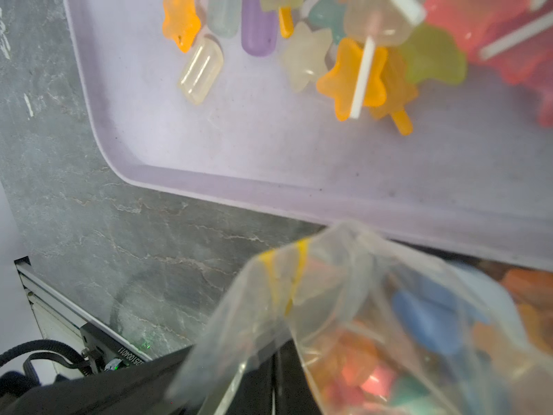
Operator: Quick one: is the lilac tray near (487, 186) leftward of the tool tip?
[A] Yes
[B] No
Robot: [B]
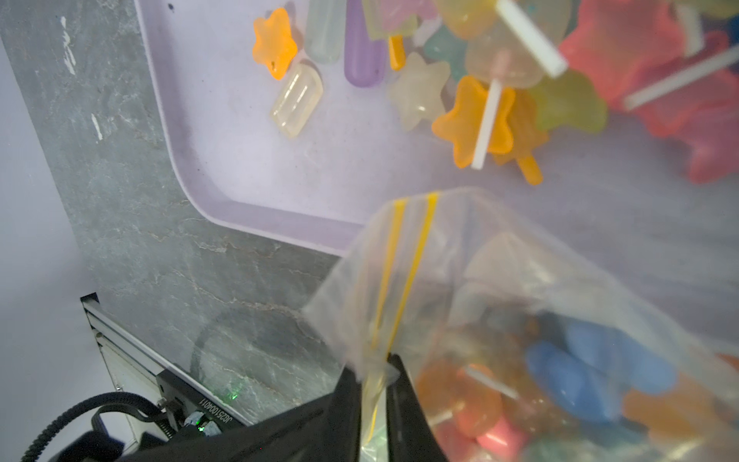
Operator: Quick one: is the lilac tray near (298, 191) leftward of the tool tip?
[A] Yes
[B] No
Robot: [A]
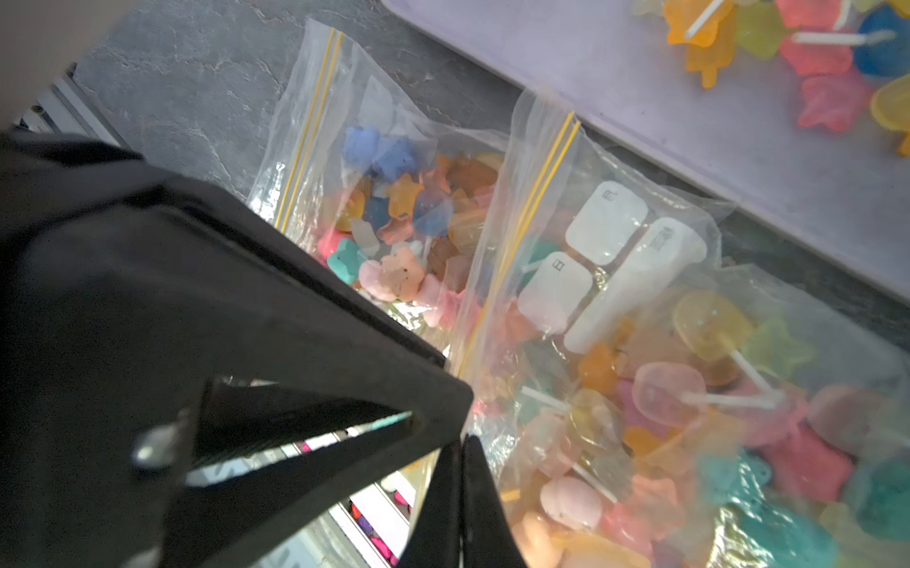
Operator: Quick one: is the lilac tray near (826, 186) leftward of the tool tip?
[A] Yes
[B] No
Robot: [B]
